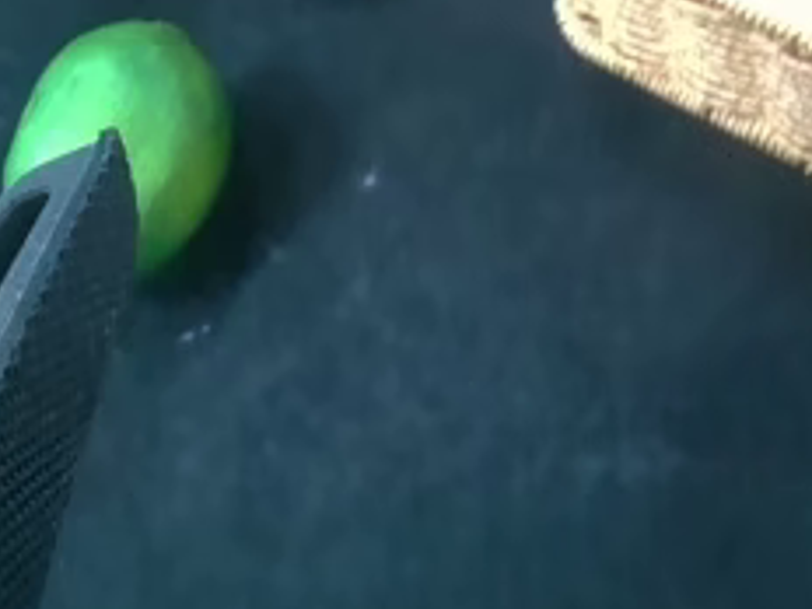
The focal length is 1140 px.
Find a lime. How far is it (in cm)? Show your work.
Position in the image: (131, 82)
Edges: (42, 73), (214, 187)
Apparent span = √((214 - 42)² + (187 - 73)²) = 206 px
True span ≈ 6.1 cm
Depth = focal length × true span / apparent span = 1140 × 6.1 / 206 = 33.8 cm
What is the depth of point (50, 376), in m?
0.102
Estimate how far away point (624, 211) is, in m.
0.335
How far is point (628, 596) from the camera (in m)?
0.285
